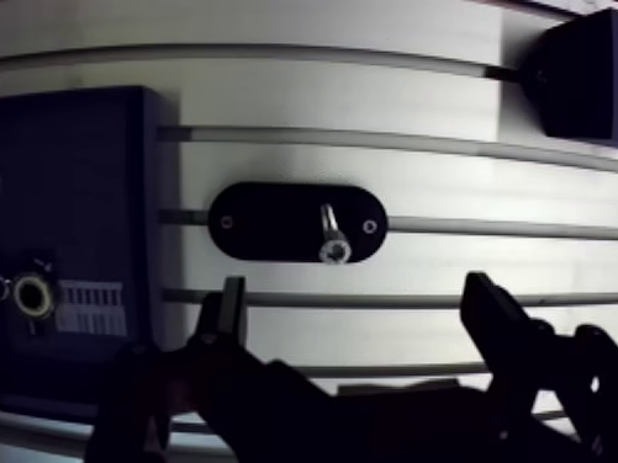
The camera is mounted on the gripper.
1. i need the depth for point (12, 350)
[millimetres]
273 mm
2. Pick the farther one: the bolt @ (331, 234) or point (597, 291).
point (597, 291)
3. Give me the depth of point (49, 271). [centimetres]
26.4 cm
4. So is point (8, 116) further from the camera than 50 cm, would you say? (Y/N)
N
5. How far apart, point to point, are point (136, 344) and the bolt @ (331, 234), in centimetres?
14.8 cm
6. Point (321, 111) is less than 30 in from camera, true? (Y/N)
Y
